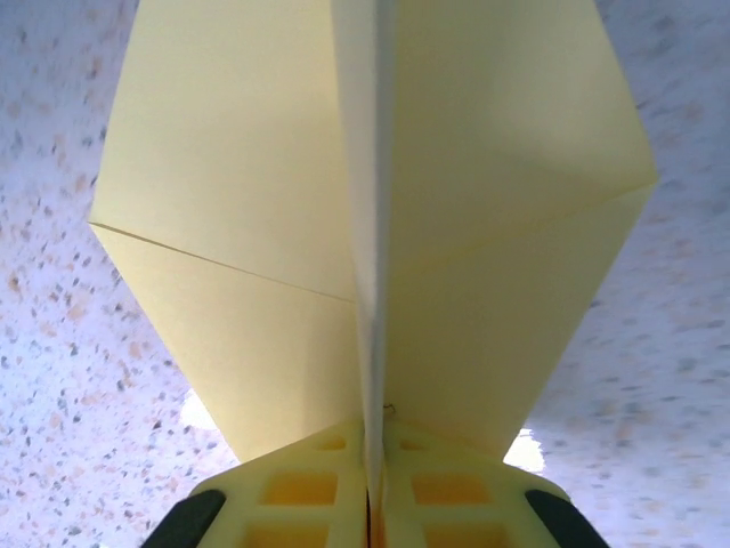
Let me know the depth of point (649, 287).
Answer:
Roughly 4.0 inches.
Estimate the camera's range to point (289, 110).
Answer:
Around 3.1 inches.
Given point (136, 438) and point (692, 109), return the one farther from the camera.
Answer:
My answer is point (136, 438).
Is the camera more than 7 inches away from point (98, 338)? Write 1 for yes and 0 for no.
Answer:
0
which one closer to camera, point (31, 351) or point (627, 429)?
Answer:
It's point (627, 429).
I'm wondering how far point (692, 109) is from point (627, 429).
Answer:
They're about 3.0 inches apart.
